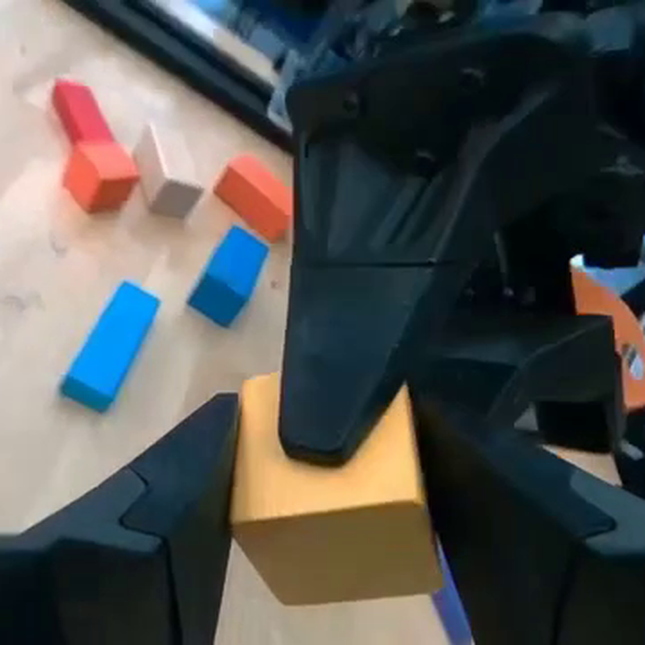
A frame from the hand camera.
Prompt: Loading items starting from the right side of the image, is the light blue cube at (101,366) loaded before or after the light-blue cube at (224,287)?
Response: After

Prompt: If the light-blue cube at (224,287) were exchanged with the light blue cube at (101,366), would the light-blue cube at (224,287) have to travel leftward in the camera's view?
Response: Yes

